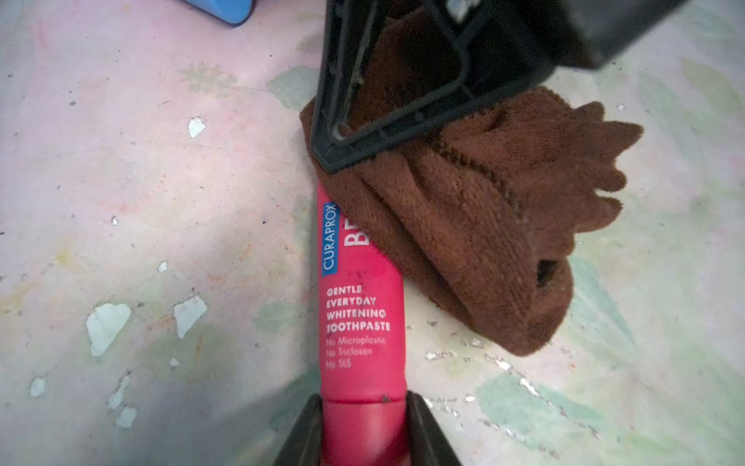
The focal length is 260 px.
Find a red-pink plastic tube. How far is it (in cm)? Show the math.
Location: (361, 284)
Opposite edges: (319, 325), (404, 324)
Size in the image = sqrt((404 - 319)^2 + (325 - 324)^2) = 85 px
True size ≈ 3.0 cm
Distance from the camera = focal length * true size / size in the image = 260 * 3.0 / 85 = 9.2 cm
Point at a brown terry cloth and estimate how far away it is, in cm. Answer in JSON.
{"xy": [485, 241], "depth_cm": 8.2}
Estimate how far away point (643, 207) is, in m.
0.12
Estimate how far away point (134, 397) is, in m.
0.10
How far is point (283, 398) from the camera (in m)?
0.10
